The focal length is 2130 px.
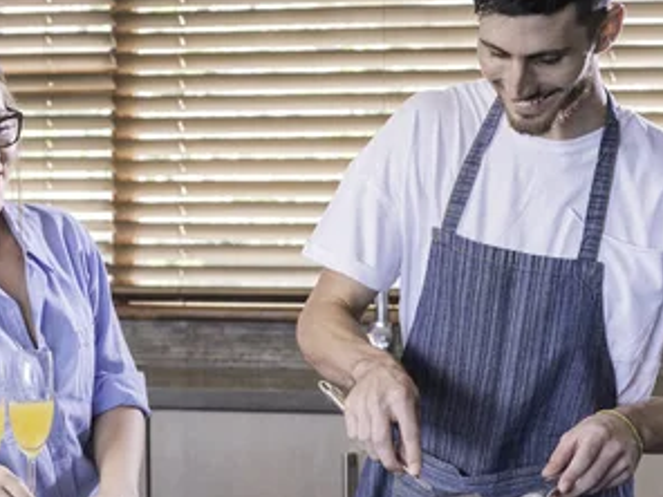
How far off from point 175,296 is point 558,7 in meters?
2.51

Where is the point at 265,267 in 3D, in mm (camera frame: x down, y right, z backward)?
(45, -156, -5025)

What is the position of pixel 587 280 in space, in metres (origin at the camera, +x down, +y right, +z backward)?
(0.04, 0.35, -2.93)

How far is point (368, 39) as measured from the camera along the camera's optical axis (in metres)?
4.96

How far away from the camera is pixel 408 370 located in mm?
3055

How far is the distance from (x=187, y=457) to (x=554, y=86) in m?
1.92

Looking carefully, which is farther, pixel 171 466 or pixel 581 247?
pixel 171 466

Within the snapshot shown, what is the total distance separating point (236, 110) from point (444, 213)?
6.80 feet

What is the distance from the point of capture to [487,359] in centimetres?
298

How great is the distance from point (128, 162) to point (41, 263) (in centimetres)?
203

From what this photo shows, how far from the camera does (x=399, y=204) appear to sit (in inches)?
121

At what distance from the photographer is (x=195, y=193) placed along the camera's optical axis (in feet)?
16.6

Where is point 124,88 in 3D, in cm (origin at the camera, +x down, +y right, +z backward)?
(-39, -50, -511)

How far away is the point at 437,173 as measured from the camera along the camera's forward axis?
3041 millimetres

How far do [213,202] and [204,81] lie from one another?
0.95 ft

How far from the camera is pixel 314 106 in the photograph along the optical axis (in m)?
4.99

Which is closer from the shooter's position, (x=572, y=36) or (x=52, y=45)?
(x=572, y=36)

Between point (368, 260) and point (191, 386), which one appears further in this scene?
point (191, 386)

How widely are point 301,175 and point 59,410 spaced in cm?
201

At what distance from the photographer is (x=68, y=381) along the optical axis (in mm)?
3095

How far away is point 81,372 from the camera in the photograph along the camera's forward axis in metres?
3.12
